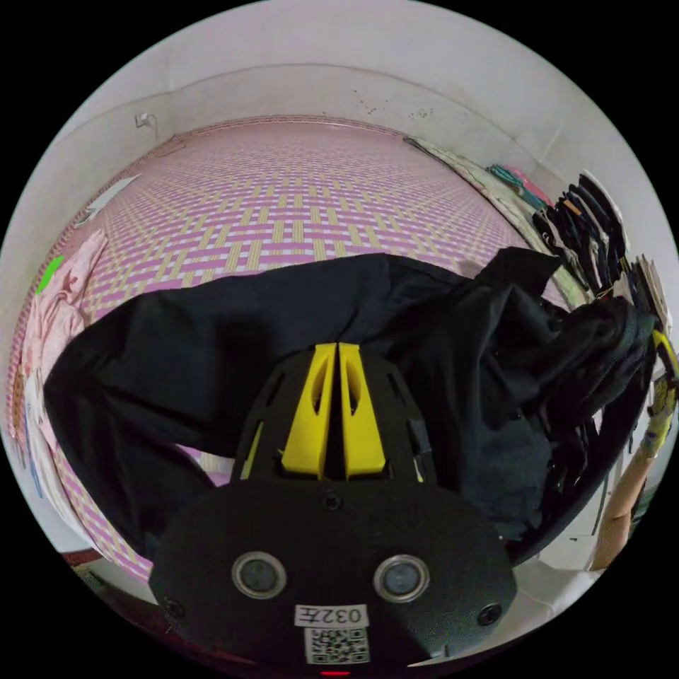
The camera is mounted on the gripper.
Report the depth difference of the spot at pixel (293,448) with respect to the spot at pixel (377,506). In inches, please. Tell me briefly.
Roughly 0.8 inches.

Camera-to-spot at pixel (278,414) range in inches? Tell me briefly.
Roughly 3.0 inches from the viewpoint.

Could you tell me how far apart the spot at pixel (278,414) and the spot at pixel (245,457) really are in inches? Tell me briefly.
About 0.9 inches apart.

What's the distance to the spot at pixel (389,443) from the camera position in inches? Tell me briefly.
Maybe 2.7 inches.

Length of the straight line joining the spot at pixel (389,443) and the spot at pixel (377,506) in inches? Answer in a sentence.
It comes to 1.0 inches.

